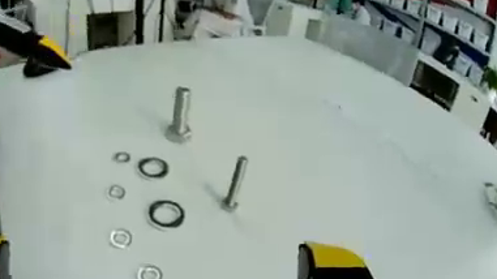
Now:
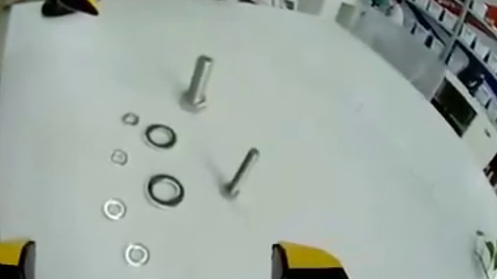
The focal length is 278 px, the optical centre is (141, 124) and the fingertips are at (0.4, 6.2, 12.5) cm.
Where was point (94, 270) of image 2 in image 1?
out of view
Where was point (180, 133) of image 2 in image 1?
[171, 162]
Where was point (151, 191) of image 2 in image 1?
[152, 216]
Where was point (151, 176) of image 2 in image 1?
[151, 204]
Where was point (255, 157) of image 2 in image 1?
[244, 163]
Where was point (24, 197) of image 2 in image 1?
[31, 239]
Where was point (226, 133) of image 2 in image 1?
[214, 154]
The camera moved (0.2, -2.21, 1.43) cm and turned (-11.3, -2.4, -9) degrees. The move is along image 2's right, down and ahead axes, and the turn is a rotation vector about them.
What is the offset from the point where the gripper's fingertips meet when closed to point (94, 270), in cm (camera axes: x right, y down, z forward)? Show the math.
In image 1: out of view, so can't triangulate
Estimated depth ≈ 18.1 cm
Right of the camera ≈ -3.4 cm
Down from the camera ≈ 10.7 cm
Offset = (right, down, depth) - fingertips = (-3.4, 10.7, 18.1) - (0.4, 6.2, 12.5) = (-3.8, 4.5, 5.6) cm
If I closed now, would that point be between the fingertips? no
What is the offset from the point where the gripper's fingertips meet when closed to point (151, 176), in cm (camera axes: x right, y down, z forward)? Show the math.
In image 1: (151, 204)
Lens distortion: small
Without the rotation = (151, 204) rotated by (11.3, 2.4, 9) degrees = (154, 149)
Disparity in y = 149 - 176 = -27 px
Pixels from centre = 149 - 124 = 25 px
Depth = (focal length · move down - pixels from centre · move ahead) / disparity = (278 · (-2.21) - 25 · 1.43) / (-27) = (-614.38 - 35.75) / (-27) = -650.13 / (-27) = 24.1 cm
Right of the camera = (x - centre x) · depth / focal length = (151 - 141) · 24.1 / 278 = 0.9 cm
Down from the camera = (y - centre y) · depth / focal length = (176 - 124) · 24.1 / 278 = 4.5 cm
Offset = (right, down, depth) - fingertips = (0.9, 4.5, 24.1) - (0.4, 6.2, 12.5) = (0.5, -1.7, 11.6) cm
If I closed now, would that point be between the fingertips? no
